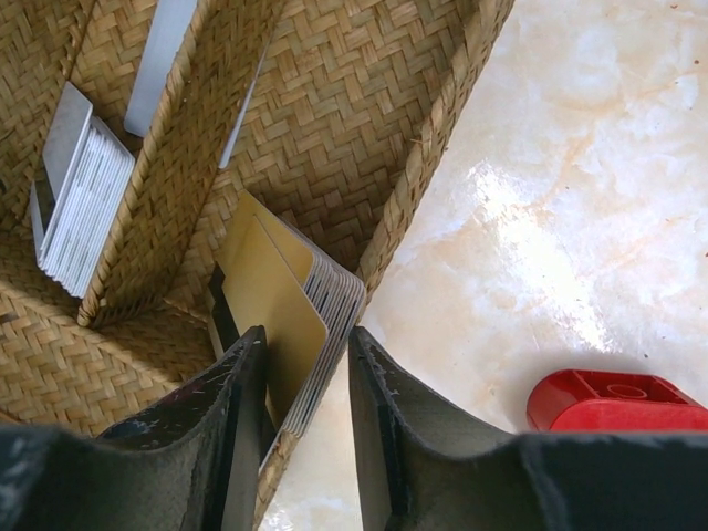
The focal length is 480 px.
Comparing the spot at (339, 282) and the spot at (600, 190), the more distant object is the spot at (600, 190).
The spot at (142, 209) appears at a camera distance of 16.5cm.
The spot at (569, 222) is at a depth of 20.0cm.
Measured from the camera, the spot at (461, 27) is 19.6cm away.
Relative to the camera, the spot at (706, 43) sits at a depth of 18.8cm.
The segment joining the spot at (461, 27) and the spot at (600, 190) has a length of 8.6cm.
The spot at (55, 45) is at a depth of 19.9cm.
